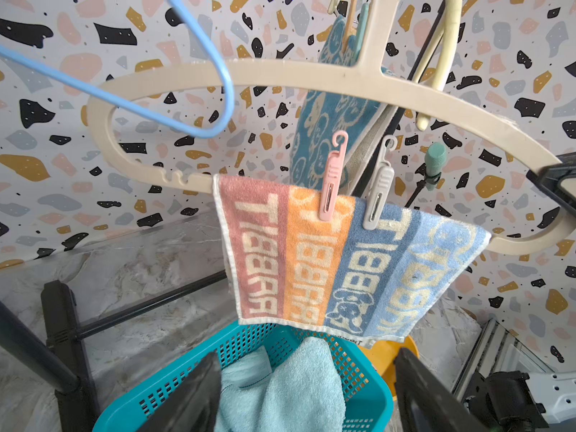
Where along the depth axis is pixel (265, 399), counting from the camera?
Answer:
Approximately 14.9 in.
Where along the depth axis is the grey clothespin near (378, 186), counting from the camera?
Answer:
Approximately 8.2 in.
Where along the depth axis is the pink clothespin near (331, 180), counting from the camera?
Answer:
Approximately 8.3 in.
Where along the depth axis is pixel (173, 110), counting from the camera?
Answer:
Approximately 20.8 in.
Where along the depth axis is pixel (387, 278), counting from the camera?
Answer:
Approximately 10.9 in.
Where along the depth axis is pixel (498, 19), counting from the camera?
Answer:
Approximately 20.5 in.
